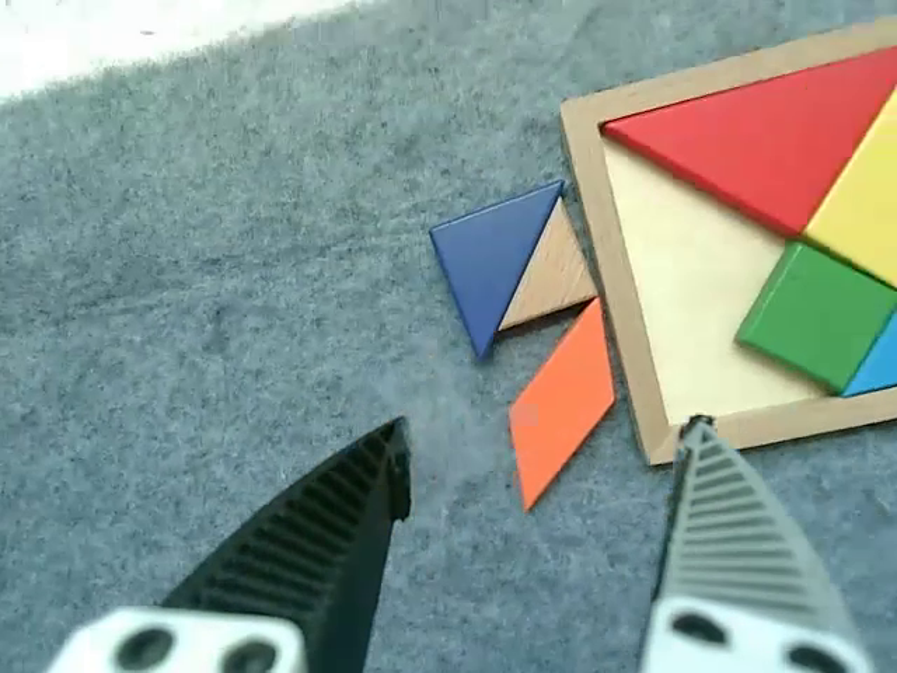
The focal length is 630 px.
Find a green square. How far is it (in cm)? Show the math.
Location: (817, 316)
Edges: (763, 287), (870, 344)
Apparent span = sqrt((870 - 763)^2 + (344 - 287)^2) = 121 px
Real span ≈ 3.6 cm
Distance from the camera = focal length * real span / apparent span = 630 * 3.6 / 121 = 18.7 cm
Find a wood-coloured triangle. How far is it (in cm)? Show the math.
Location: (555, 281)
Edges: (528, 262), (596, 293)
Apparent span = sqrt((596 - 528)^2 + (293 - 262)^2) = 75 px
Real span ≈ 2.4 cm
Distance from the camera = focal length * real span / apparent span = 630 * 2.4 / 75 = 20.2 cm
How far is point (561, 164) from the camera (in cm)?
21.1
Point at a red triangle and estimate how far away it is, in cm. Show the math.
Location: (767, 146)
Edges: (749, 86), (788, 235)
Apparent span = sqrt((788 - 749)^2 + (235 - 86)^2) = 154 px
Real span ≈ 4.7 cm
Distance from the camera = focal length * real span / apparent span = 630 * 4.7 / 154 = 19.2 cm
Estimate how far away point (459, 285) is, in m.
0.207
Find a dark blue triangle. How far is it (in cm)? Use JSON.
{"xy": [484, 248], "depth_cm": 20.6}
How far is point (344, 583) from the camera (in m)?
0.088
